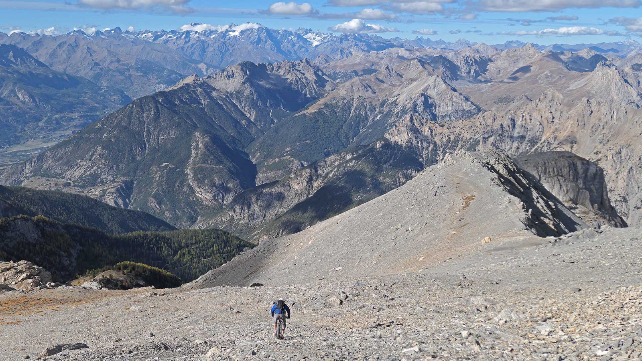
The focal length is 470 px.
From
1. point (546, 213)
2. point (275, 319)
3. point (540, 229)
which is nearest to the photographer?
point (275, 319)

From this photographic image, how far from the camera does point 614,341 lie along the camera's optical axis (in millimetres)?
20844

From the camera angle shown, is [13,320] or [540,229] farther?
[540,229]

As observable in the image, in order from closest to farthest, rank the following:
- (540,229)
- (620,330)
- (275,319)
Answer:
1. (620,330)
2. (275,319)
3. (540,229)

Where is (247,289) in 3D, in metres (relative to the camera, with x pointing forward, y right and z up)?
(48.34, -7.58, -11.28)

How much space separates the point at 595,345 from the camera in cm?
2117

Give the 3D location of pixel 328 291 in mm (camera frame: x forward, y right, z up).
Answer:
(39438, 627, -9335)

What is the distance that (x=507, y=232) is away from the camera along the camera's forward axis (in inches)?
2093

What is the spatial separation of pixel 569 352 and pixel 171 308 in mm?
34384

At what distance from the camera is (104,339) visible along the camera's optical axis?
34.9 meters

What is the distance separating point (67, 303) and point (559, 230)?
61.7 m

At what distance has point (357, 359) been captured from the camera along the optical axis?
2289 cm

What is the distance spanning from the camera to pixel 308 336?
90.9 ft

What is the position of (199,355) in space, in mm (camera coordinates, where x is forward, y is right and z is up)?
(25734, -6688, -9673)

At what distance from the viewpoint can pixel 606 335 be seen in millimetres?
22062

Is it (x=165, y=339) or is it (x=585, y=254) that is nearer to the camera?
(x=165, y=339)

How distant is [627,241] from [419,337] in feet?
93.8

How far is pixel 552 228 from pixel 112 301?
178ft

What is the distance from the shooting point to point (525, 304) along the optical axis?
1150 inches

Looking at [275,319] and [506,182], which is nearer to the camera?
[275,319]

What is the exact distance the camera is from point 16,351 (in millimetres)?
34188

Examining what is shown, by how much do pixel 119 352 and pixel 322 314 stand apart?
1385 cm

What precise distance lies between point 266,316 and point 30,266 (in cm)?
5646
